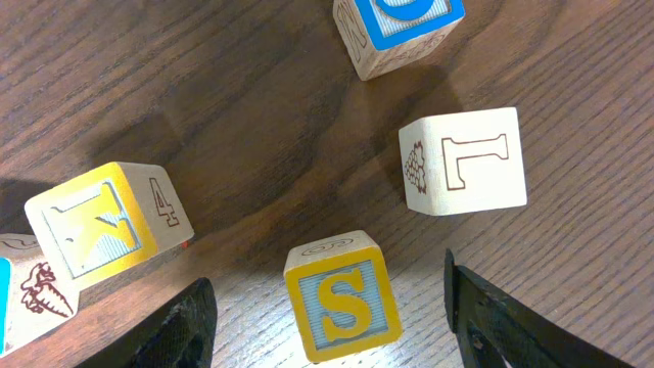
Does the distance from the fingertips to the cube near (107, 219), in a straight line, come to more than 3.4 inches?
No.
Which is it in the photo: is the block near (334, 270) to the left or to the right of the cube near (107, 219)?
Right.
